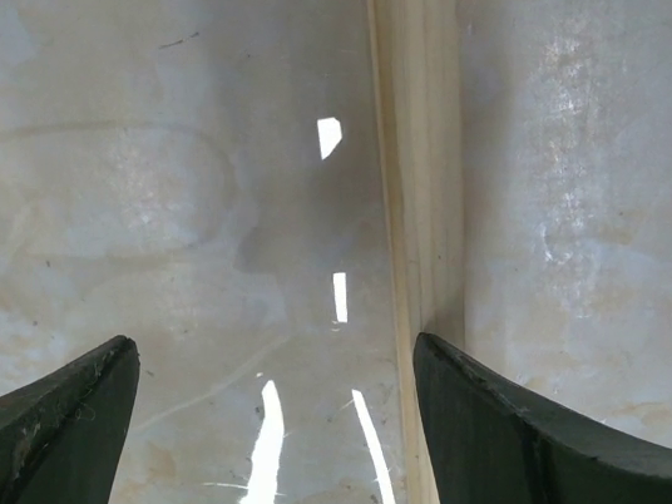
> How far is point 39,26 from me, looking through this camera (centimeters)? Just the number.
15.0
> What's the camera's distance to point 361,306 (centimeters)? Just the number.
17.3
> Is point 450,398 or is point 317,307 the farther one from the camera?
point 317,307
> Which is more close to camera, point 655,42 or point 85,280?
point 655,42
